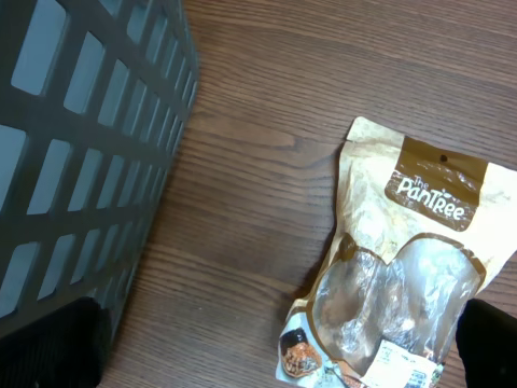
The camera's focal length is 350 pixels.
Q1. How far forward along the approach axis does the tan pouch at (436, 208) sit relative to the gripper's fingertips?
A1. The tan pouch at (436, 208) is 17.3 cm ahead.

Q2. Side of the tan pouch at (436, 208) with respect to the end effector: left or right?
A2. right

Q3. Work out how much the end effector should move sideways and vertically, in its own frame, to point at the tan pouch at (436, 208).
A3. Move the gripper 13.0 cm right and 5.8 cm down.

